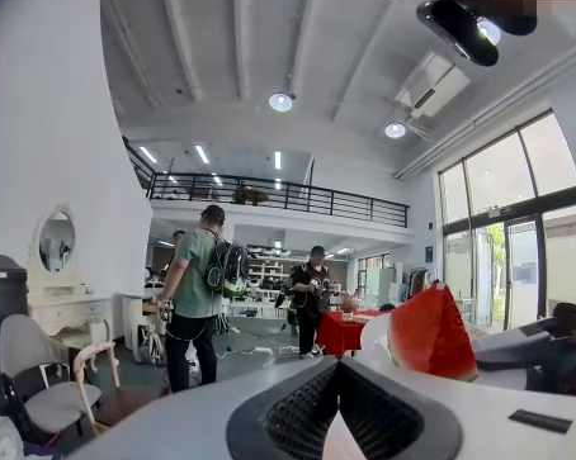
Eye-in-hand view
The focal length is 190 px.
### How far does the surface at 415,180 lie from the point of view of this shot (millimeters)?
5175mm.

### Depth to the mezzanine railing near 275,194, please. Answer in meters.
5.594m.

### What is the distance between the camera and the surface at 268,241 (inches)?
243.9in.

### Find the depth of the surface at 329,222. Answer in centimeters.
499.3cm.

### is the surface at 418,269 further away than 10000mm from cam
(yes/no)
No.

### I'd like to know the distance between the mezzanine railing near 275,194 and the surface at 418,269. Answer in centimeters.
452.1cm.

